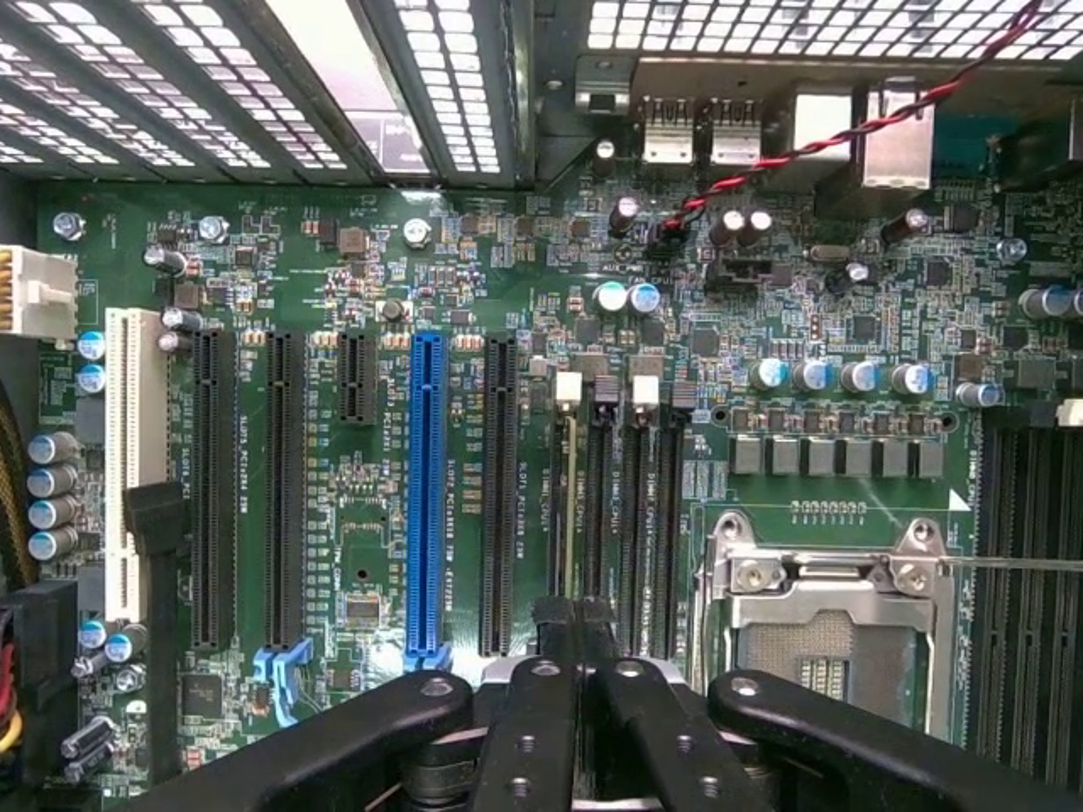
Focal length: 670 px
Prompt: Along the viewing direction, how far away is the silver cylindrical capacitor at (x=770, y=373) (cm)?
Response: 18.6 centimeters

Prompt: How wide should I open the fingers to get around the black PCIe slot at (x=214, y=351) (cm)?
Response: 1.1 centimeters

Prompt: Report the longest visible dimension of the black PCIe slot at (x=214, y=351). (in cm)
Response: 9.1 centimeters

